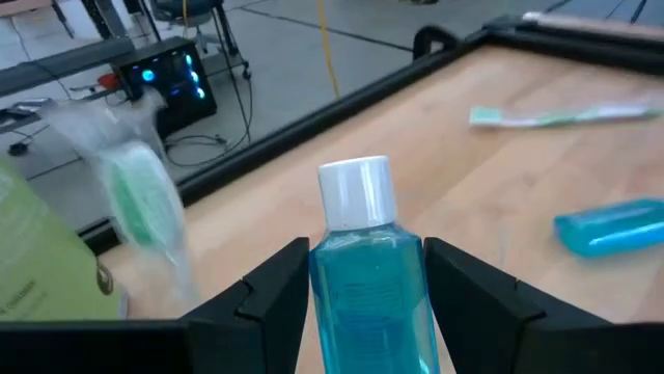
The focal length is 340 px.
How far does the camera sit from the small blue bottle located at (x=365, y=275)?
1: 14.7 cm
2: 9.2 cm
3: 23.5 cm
2
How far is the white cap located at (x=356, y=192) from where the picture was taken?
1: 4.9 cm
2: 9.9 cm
2
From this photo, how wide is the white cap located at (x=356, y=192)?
2.2 cm
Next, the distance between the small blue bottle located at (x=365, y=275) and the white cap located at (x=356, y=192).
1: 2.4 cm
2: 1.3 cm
1
